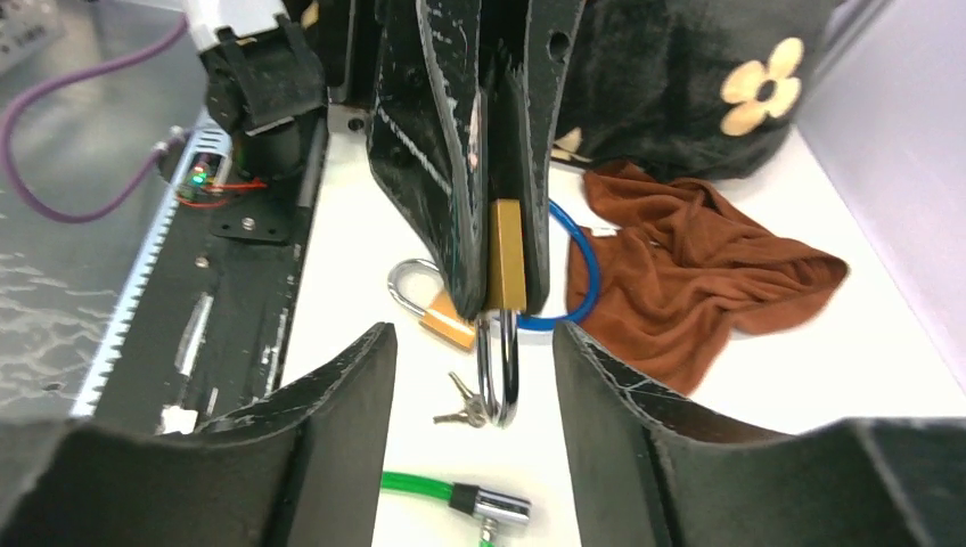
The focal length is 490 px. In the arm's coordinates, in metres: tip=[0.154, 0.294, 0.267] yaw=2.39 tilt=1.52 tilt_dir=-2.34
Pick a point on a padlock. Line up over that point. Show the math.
Padlock: pixel (441, 319)
Going straight down, the gripper lands at: (475, 330)
Offset right in the picture ≈ 0.021 m (measured in the arm's xy plane; from this camera angle, the point appears left of the landing spot)
Offset up in the picture ≈ 0.147 m
Picture right, in the arm's axes = (cos(yaw), sin(yaw)) = (cos(2.39), sin(2.39)) = (-0.731, 0.683)
Picture up, in the arm's axes = (-sin(yaw), cos(yaw)) = (-0.683, -0.731)
Move = offset right × picture right + offset up × picture up = 0.021 × (-0.731, 0.683) + 0.147 × (-0.683, -0.731) = (-0.116, -0.093) m
Target = tip + move = (0.154, 0.294) + (-0.116, -0.093) = (0.038, 0.201) m
Distance to move = √((-0.116)² + (-0.093)²) = 0.149 m
Lined up before moving (within 0.02 m)? 0.149 ≥ 0.02, so no
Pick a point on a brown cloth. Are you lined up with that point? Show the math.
Brown cloth: pixel (705, 276)
Going straight down, the gripper lands at: (475, 330)
Offset right in the picture ≈ 0.297 m
Offset up in the picture ≈ 0.230 m
Picture right, in the arm's axes = (cos(yaw), sin(yaw)) = (cos(2.39), sin(2.39)) = (-0.731, 0.683)
Picture up, in the arm's axes = (-sin(yaw), cos(yaw)) = (-0.683, -0.731)
Move = offset right × picture right + offset up × picture up = 0.297 × (-0.731, 0.683) + 0.230 × (-0.683, -0.731) = (-0.374, 0.035) m
Target = tip + move = (0.154, 0.294) + (-0.374, 0.035) = (-0.220, 0.329) m
Distance to move = √((-0.374)² + 0.035²) = 0.376 m
Lined up (within 0.02 m)? 0.376 ≥ 0.02, so no
